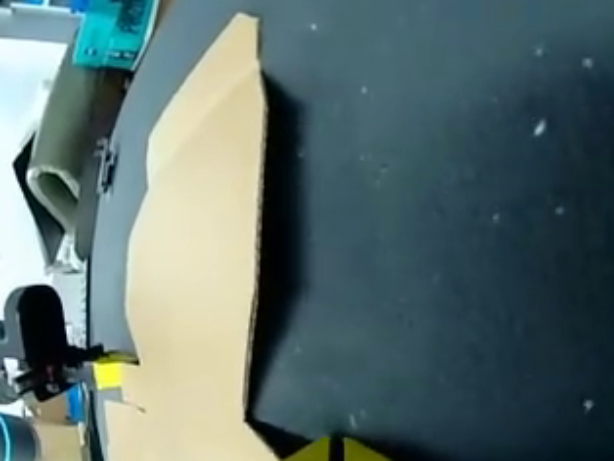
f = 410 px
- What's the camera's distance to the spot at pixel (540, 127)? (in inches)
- approximately 2.4 in
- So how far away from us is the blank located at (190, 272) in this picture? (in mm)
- approximately 191 mm
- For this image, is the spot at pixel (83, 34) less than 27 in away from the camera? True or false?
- false
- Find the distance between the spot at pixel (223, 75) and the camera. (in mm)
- approximately 193 mm
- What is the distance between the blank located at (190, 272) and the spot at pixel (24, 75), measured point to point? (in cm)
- approximately 366.2 cm
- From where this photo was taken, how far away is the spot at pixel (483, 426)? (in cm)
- approximately 6.3 cm
